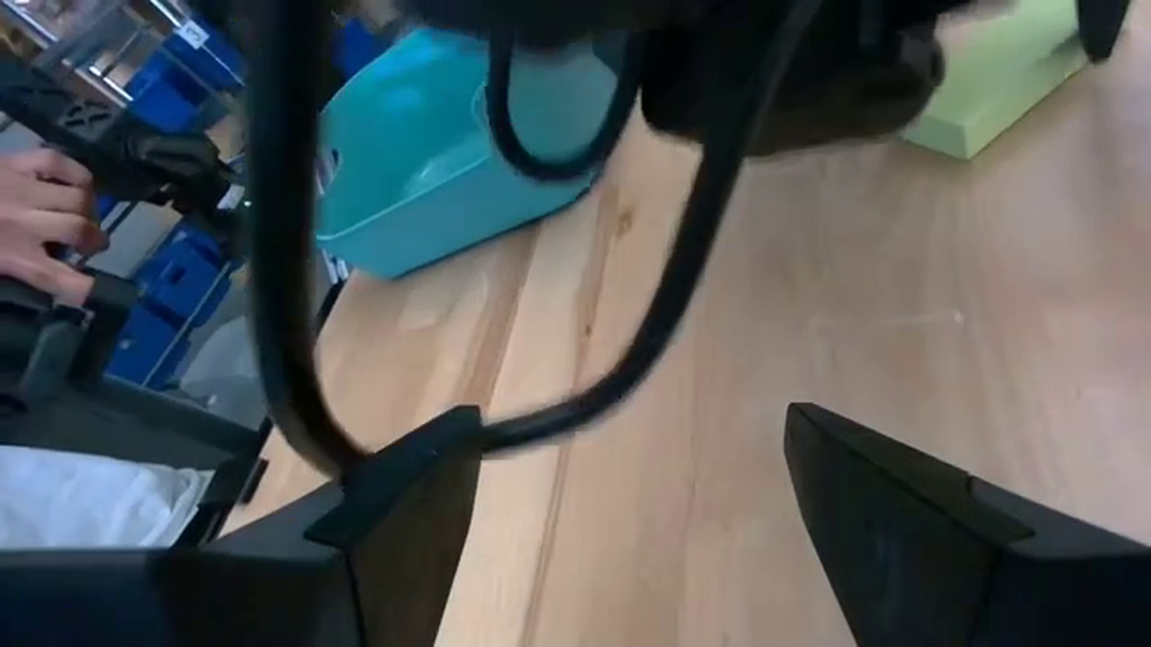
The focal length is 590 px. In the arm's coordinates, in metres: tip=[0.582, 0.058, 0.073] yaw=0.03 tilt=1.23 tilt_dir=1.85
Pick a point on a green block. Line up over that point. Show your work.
Green block: pixel (1006, 90)
Where the gripper would land: (770, 553)
Error right in the image ~ 0.112 m
Error up in the image ~ 0.122 m
Image right, in the arm's axes = (cos(yaw), sin(yaw)) = (cos(0.03), sin(0.03)) = (1.000, 0.030)
Image up, in the arm's axes = (-sin(yaw), cos(yaw)) = (-0.030, 1.000)
Move = error right * image right + error up * image up = 0.112 * (1.000, 0.030) + 0.122 * (-0.030, 1.000) = (0.108, 0.125) m
New position = tip + move = (0.582, 0.058) + (0.108, 0.125) = (0.690, 0.183) m
Distance to move = sqrt(0.108**2 + 0.125**2) = 0.165 m
Lined up to begin with (within 0.02 m)? 0.165 >= 0.02, so no
